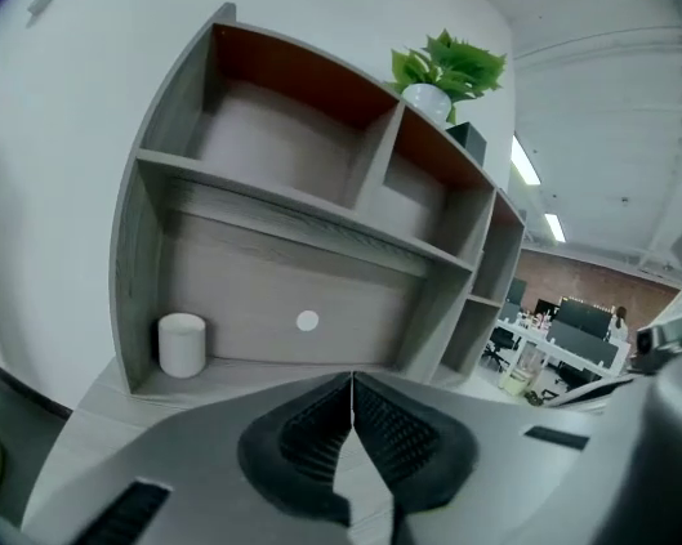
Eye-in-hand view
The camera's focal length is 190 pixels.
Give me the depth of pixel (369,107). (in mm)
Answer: 277 millimetres
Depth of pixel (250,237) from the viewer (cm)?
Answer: 33.6 centimetres
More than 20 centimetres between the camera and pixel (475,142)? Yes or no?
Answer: yes
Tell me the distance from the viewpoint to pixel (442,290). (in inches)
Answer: 18.1 inches
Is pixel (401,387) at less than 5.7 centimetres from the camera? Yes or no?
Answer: no
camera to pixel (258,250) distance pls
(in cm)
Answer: 34.7 centimetres
